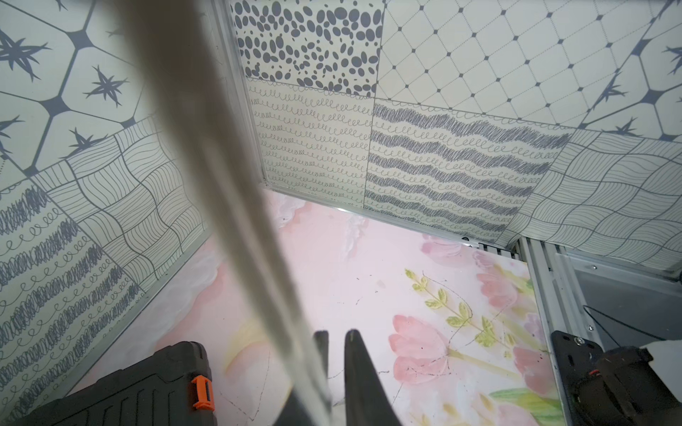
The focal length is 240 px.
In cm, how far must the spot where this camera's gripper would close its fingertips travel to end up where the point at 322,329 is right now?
37.0

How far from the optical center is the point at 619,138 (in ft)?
1.31

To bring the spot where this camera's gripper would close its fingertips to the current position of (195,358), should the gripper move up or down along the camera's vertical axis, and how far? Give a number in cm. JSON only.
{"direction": "down", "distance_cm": 14.8}

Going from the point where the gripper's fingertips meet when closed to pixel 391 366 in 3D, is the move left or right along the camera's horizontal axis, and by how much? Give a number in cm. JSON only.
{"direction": "right", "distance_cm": 9.1}

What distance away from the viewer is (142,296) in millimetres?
482

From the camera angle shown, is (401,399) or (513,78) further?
(513,78)

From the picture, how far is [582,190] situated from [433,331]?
39.4 cm

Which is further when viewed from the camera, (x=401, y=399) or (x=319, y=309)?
(x=319, y=309)

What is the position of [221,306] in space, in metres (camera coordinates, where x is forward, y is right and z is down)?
(0.456, -0.220, 0.178)

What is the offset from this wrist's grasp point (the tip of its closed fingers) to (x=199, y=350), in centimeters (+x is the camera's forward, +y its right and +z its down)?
(25.8, -20.3, 14.8)

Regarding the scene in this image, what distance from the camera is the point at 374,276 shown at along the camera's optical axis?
0.51m

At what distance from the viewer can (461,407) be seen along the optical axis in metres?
0.36

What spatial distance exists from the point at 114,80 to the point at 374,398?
50.3 cm

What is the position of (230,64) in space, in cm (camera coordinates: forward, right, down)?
(54.7, -24.3, -30.7)

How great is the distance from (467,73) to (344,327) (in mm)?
473

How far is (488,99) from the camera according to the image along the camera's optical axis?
1.402 feet

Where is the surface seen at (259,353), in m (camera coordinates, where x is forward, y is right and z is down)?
(0.402, -0.129, 0.230)

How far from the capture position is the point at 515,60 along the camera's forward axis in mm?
381

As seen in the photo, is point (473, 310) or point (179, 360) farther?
point (473, 310)

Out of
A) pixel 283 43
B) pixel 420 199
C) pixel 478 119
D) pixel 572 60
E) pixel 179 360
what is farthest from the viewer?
pixel 420 199

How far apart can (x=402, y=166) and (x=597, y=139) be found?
33.5 cm

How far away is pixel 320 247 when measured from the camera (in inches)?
21.85

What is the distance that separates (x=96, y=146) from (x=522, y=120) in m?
0.70

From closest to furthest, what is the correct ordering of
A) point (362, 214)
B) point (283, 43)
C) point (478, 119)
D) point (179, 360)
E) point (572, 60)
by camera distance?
point (179, 360), point (572, 60), point (478, 119), point (283, 43), point (362, 214)

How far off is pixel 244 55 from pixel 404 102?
1.229 ft

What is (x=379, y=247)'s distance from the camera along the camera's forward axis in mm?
558

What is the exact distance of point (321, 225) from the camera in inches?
23.65
